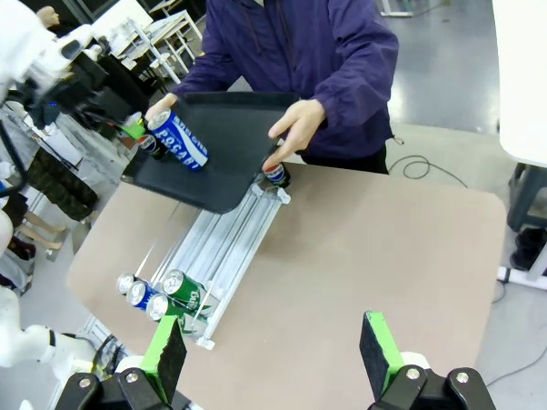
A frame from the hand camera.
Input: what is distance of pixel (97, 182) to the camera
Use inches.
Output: Roughly 126.3 inches from the viewpoint.
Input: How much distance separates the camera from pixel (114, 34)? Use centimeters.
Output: About 256.3 centimeters.
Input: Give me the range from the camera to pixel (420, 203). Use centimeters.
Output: Pixel (420, 203) sits about 61.3 centimeters away.
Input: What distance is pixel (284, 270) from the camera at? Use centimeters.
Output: 65.6 centimeters or so.
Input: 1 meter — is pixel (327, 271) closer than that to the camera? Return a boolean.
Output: True
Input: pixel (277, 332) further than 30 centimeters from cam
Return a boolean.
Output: True
